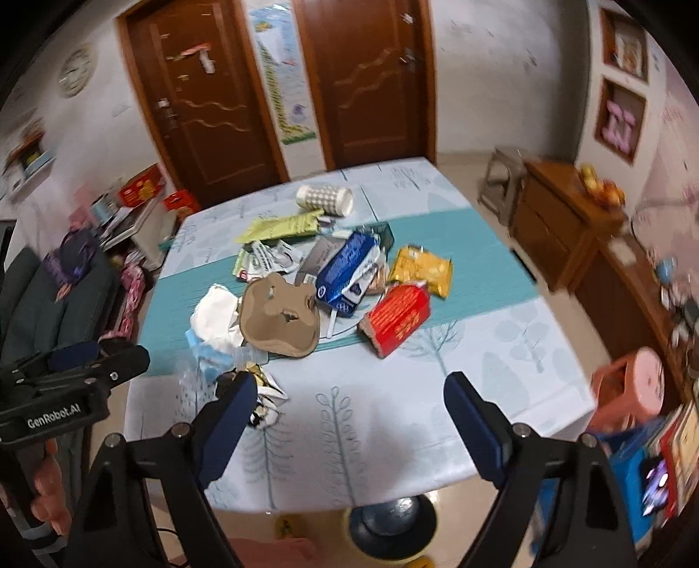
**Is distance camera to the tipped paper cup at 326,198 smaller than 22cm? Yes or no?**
no

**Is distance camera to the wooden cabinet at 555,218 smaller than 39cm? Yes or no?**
no

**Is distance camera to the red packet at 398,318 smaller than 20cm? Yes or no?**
no

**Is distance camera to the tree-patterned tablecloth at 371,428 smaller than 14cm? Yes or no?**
no

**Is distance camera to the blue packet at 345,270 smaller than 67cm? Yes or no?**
yes

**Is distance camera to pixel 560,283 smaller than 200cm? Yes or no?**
yes

